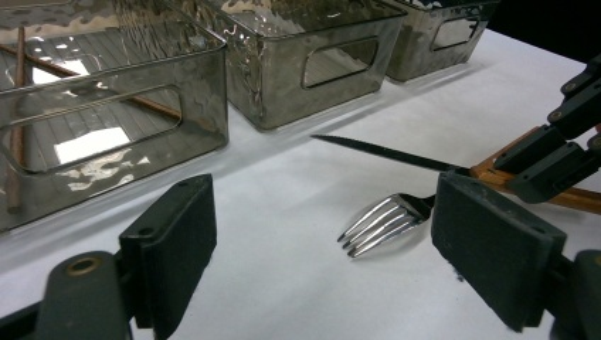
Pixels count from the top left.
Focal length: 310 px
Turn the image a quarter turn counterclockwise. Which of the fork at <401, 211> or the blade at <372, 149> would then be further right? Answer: the fork
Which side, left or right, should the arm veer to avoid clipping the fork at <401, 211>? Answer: left
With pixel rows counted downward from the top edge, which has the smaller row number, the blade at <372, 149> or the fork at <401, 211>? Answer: the blade
